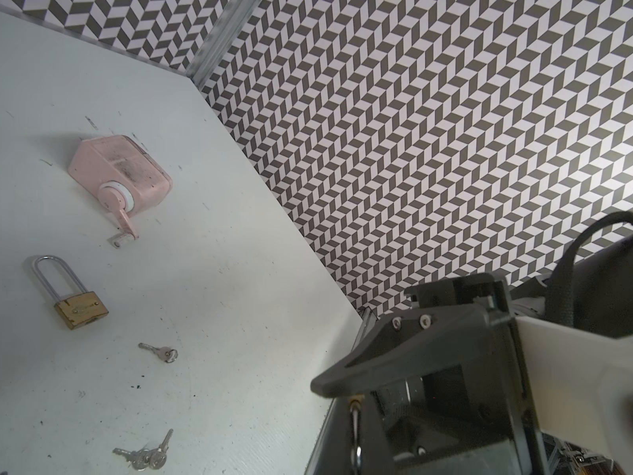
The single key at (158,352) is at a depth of 30.9 centimetres.
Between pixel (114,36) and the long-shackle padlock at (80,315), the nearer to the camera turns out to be the long-shackle padlock at (80,315).
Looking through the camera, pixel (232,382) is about 34.7 centimetres away.
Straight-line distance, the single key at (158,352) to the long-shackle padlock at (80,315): 7.7 centimetres.
